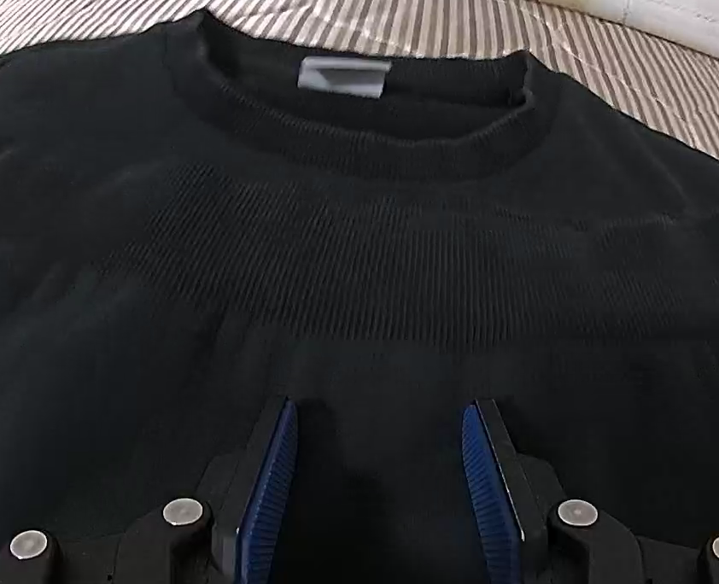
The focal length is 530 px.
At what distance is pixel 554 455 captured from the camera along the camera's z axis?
0.383ft

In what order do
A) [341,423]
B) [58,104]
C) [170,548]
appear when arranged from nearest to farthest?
[170,548], [341,423], [58,104]

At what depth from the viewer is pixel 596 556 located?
2.54 inches

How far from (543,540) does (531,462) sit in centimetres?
2.3

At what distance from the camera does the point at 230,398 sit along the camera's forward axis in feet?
0.40

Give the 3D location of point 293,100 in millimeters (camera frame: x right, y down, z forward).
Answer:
(-26, -75, 197)

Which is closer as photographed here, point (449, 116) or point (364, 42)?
point (449, 116)

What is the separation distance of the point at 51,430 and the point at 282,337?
0.209 feet

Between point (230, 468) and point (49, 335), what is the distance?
0.07 m

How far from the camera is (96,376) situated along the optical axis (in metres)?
0.12

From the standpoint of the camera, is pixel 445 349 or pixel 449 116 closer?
pixel 445 349

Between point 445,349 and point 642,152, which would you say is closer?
point 445,349

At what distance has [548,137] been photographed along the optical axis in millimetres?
193

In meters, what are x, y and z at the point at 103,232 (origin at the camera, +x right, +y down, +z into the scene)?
(-0.078, -0.018, 0.147)

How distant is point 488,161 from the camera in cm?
18.3

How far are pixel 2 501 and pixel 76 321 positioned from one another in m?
0.05

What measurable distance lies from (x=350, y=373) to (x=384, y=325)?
0.055ft

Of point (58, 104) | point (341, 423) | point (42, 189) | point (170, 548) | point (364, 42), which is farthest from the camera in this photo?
point (364, 42)

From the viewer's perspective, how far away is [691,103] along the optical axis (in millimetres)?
245

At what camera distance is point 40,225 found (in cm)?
14.7

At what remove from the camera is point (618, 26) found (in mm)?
288

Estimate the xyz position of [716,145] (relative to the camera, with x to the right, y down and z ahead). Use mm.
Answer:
(189, -77, 226)

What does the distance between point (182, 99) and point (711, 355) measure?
0.681 ft
